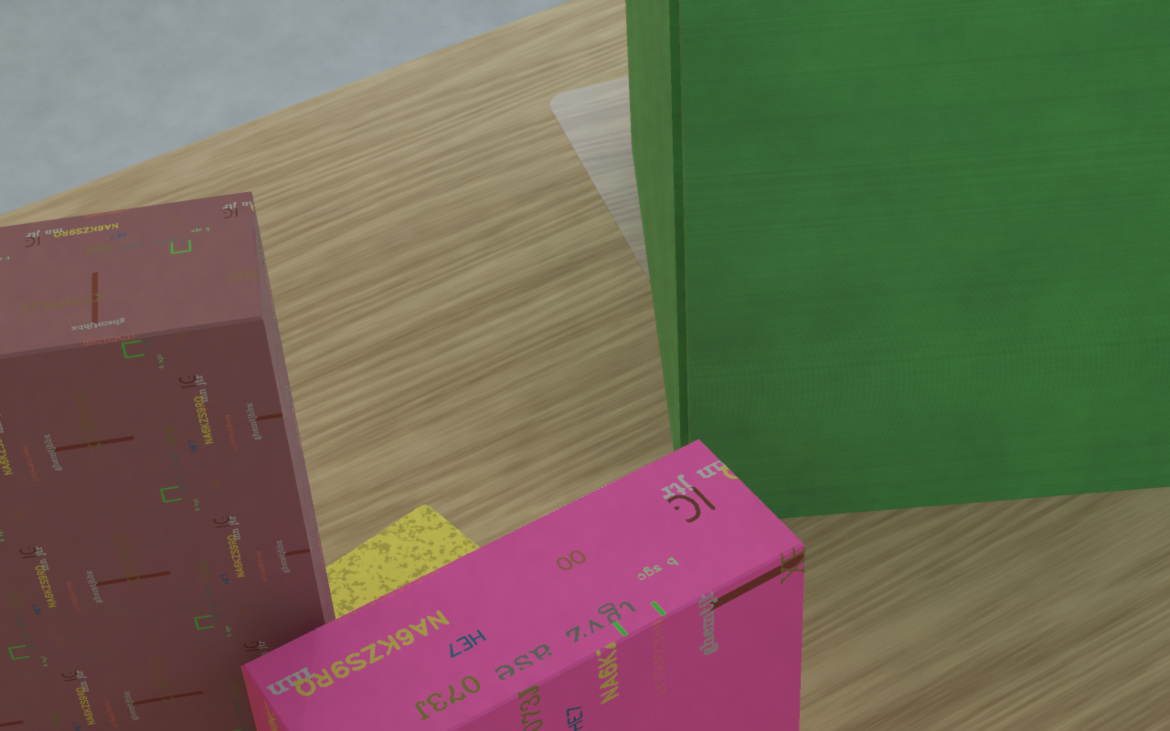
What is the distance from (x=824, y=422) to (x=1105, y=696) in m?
0.157

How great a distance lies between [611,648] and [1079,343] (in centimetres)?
32.4

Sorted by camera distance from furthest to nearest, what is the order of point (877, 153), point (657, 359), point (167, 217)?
point (657, 359)
point (877, 153)
point (167, 217)

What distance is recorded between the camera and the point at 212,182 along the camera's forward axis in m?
1.108

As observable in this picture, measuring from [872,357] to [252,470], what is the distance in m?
0.339

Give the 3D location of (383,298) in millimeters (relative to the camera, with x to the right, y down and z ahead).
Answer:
(-99, -33, 1031)

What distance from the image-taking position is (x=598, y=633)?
1.998 ft

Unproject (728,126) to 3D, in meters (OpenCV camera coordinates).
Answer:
(0.052, -0.087, 0.766)

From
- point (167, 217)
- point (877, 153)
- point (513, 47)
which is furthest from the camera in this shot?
point (513, 47)

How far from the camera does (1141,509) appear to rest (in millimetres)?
902

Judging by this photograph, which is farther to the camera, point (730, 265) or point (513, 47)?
point (513, 47)

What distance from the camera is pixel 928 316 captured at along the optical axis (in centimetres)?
83.5

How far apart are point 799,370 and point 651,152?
0.448 ft

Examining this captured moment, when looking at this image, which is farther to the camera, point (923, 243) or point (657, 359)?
point (657, 359)

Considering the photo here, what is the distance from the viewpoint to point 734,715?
0.665 metres

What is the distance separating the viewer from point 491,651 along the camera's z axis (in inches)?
23.86

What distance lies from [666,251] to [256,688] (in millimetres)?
330

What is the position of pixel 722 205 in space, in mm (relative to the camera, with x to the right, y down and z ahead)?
(52, -61, 790)

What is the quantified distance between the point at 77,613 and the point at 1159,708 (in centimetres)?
43.5

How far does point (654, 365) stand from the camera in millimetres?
985

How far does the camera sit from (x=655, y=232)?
943mm

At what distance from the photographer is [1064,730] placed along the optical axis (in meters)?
0.817

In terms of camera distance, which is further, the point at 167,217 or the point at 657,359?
the point at 657,359
